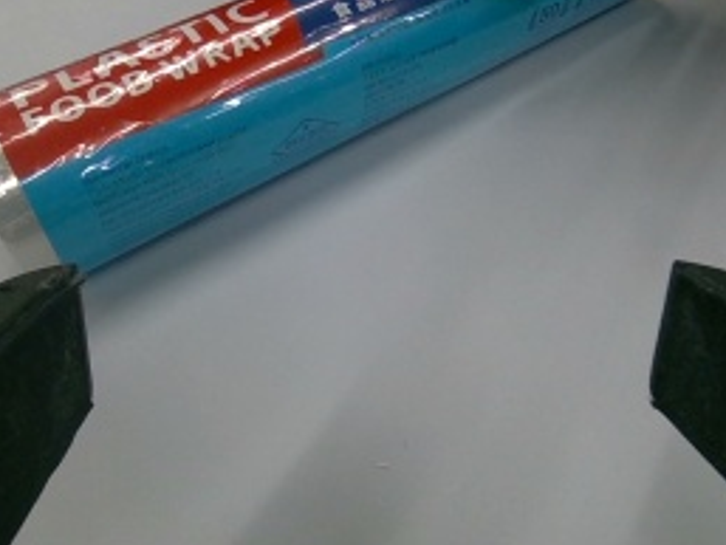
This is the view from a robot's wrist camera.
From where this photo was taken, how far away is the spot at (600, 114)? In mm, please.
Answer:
244 mm
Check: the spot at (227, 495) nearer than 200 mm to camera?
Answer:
Yes
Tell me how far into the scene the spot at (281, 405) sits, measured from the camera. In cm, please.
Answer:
16.7 cm
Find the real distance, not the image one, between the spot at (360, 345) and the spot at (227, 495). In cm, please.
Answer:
5.5 cm
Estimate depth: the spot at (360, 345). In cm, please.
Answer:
17.8 cm
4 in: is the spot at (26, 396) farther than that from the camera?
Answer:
No
